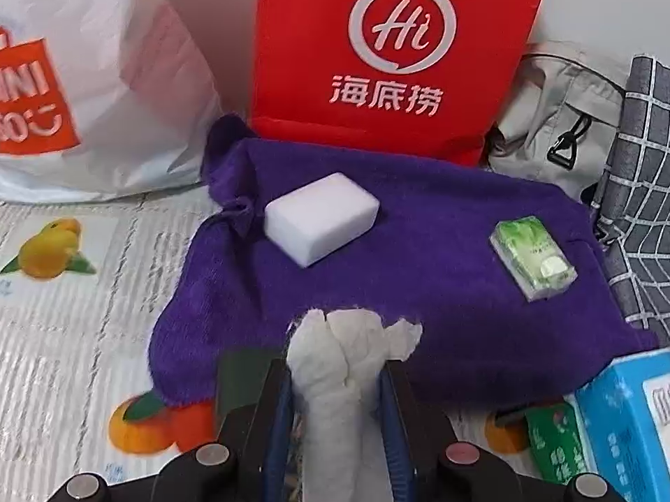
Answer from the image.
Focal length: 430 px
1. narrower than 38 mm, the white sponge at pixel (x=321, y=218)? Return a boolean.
false
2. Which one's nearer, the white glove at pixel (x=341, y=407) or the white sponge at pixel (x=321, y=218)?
the white glove
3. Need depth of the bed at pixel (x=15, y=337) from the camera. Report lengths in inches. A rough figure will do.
about 10 in
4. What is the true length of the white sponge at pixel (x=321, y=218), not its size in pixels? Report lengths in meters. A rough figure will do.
about 0.08 m
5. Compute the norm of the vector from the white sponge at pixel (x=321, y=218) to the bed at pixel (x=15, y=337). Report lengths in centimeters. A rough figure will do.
about 25 cm
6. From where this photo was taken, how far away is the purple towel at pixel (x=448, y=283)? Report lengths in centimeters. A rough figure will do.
about 34 cm
